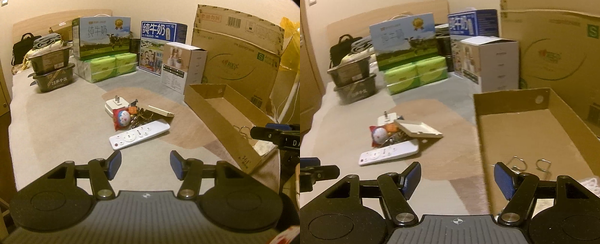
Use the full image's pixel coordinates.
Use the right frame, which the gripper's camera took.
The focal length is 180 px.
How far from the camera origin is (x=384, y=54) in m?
0.666

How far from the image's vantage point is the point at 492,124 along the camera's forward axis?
0.431m

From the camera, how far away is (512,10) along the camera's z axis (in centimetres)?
42.9

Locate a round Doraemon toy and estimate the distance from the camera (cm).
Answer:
[379, 134], 40.0 cm

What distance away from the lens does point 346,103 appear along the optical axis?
0.703m

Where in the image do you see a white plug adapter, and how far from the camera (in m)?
(386, 119), 0.464 m

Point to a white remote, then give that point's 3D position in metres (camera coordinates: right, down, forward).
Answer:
(388, 152), at (-0.131, 0.065, 0.368)

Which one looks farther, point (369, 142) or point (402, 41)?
point (402, 41)

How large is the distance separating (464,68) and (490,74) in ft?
0.364

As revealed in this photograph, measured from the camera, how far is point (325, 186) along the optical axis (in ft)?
1.019

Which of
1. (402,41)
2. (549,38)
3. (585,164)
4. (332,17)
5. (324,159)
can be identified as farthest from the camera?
(332,17)

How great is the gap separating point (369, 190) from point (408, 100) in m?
0.559

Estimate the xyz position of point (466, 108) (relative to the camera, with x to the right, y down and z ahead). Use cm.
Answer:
(4.9, -4.0, 52.2)

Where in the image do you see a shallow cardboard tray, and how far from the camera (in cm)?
(549, 129), 37.9 cm

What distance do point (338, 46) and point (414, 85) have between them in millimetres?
1233

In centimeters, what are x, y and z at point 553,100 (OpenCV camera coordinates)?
(26.6, -5.6, 40.6)

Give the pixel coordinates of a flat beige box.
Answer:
[419,130]

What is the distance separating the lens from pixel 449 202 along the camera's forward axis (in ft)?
0.881

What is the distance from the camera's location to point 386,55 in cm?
67.0

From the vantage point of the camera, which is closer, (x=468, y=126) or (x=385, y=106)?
(x=468, y=126)

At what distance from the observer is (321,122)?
59.1 centimetres

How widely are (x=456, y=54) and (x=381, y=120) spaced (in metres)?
0.433
